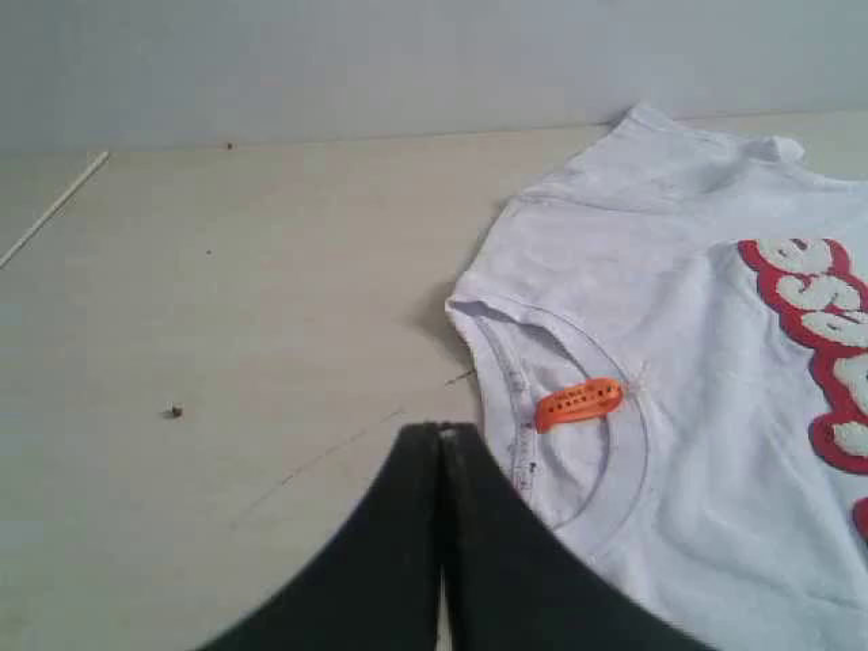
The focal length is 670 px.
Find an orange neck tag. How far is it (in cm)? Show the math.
Position in the image: (581, 403)
Endpoints: (534, 415), (626, 390)
Apparent size = √((626 - 534)² + (415 - 390)²) = 95 px
True size ≈ 5.2 cm
Depth = focal length × true size / apparent size = 670 × 5.2 / 95 = 36.7 cm
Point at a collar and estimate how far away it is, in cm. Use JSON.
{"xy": [509, 392], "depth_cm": 37.4}
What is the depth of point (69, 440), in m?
0.371
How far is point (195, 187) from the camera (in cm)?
61.6
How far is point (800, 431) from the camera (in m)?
0.338
